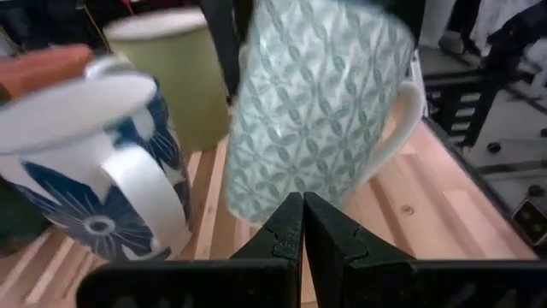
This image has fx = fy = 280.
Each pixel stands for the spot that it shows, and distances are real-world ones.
[request] Find the distance between the point at (x=178, y=51) and the point at (x=293, y=72). A rough figure will do.
[reply] About 15 cm apart.
[request] Find the distance between the point at (x=61, y=98) and the olive green mug at (x=172, y=69). A rough figure will do.
[reply] About 9 cm apart.
[request] Find the distance between the point at (x=307, y=61) and the point at (x=400, y=186). A rough figure will do.
[reply] About 16 cm apart.
[request] Find the distance between the point at (x=61, y=118) and the point at (x=1, y=169). A rough figure will do.
[reply] About 5 cm apart.
[request] What's the camera depth reading for the olive green mug at (x=172, y=69)? A rough figure will do.
[reply] Roughly 23 cm.
[request] Is the point at (x=307, y=61) or the point at (x=400, y=186) the nearer one?
[reply] The point at (x=307, y=61), I think.
[request] Along the viewing direction, how far away is the point at (x=1, y=169)? A rough figure will do.
[reply] It's roughly 12 cm from the lens.
